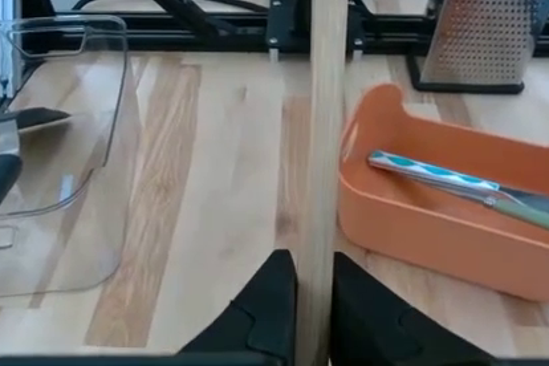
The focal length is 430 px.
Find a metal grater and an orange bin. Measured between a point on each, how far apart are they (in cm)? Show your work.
Metal grater: pixel (492, 13), depth ≈ 45.0 cm
Orange bin: pixel (406, 220), depth ≈ 29.9 cm
Offset in the image plane ≈ 25.1 cm
Depth offset = 45.0 − 29.9 = 15.1 cm
Total distance = √(offset in the image plane² + depth offset²) = √(25.1² + 15.1²) = 29.3 cm
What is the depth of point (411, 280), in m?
0.341
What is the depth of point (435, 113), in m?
0.483
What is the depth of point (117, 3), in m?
0.653
